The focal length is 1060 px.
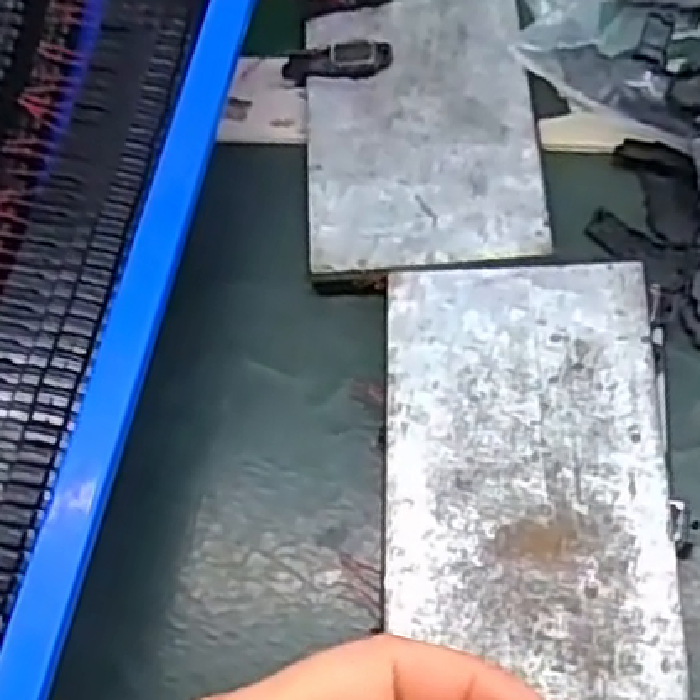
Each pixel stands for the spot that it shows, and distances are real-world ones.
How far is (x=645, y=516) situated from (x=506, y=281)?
87 millimetres

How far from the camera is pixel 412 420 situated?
0.313 metres

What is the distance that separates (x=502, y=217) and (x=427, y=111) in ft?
0.177

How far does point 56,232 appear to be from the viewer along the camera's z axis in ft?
1.178

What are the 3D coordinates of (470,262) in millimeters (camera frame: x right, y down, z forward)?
(39, -28, 349)

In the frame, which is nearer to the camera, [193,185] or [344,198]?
[193,185]

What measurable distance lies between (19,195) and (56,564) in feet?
0.496

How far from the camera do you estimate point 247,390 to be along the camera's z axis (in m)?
0.339

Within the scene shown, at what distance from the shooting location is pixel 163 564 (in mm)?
311

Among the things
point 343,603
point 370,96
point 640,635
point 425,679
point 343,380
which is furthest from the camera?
point 370,96

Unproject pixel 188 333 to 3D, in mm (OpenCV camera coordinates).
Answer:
(-53, -5, 351)

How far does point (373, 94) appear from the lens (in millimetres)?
390

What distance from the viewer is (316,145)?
38.1 centimetres

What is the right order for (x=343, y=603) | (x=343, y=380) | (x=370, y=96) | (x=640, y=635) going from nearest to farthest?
(x=640, y=635) → (x=343, y=603) → (x=343, y=380) → (x=370, y=96)

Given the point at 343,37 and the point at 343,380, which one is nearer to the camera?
the point at 343,380

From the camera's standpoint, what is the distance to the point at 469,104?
15.16 inches

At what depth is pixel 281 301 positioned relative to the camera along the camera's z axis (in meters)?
0.356

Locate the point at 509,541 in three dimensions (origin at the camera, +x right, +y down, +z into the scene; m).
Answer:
(0.044, 0.053, 0.291)

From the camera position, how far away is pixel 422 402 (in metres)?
0.316

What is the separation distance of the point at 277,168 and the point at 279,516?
12.8cm

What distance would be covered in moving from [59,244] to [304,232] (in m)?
0.081

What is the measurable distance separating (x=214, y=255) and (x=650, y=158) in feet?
0.503

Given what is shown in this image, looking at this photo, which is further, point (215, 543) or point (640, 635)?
point (215, 543)
